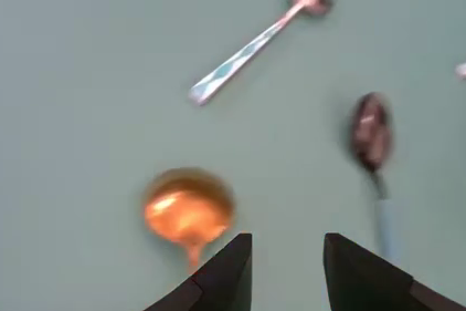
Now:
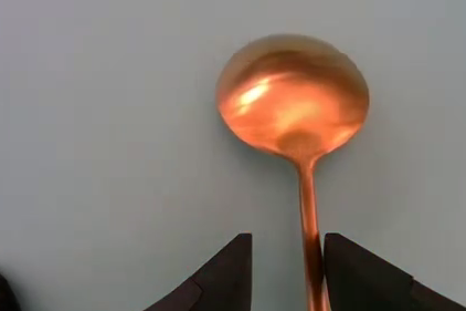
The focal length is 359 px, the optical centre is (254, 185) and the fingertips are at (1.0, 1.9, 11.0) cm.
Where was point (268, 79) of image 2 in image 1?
[175, 194]
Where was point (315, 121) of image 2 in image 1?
[200, 222]
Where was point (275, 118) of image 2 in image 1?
[177, 219]
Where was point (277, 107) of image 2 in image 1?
[179, 212]
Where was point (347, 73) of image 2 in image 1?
[221, 195]
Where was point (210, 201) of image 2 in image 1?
[133, 277]
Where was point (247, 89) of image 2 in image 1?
[162, 199]
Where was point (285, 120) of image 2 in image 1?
[183, 220]
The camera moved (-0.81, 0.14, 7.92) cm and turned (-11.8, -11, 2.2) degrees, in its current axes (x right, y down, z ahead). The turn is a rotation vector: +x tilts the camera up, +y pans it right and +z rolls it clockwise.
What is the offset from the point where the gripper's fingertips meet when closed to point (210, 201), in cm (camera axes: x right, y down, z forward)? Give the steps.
Match in image 1: (133, 277)
Lens distortion: small
Corrected for the turn = (133, 277) rotated by (11.8, 11, -2.2) degrees = (211, 202)
Disparity in x = 211 - 210 = 1 px, too small to triangulate
Estimated depth ~ 13.2 cm
Right of the camera = (x - centre x) * depth / focal length = (210 - 254) * 13.2 / 359 = -1.6 cm
Down from the camera = (y - centre y) * depth / focal length = (201 - 185) * 13.2 / 359 = 0.6 cm
Offset = (right, down, depth) - fingertips = (-1.6, 0.6, 13.2) - (1.0, 1.9, 11.0) = (-2.6, -1.3, 2.2) cm
Between the fingers? no
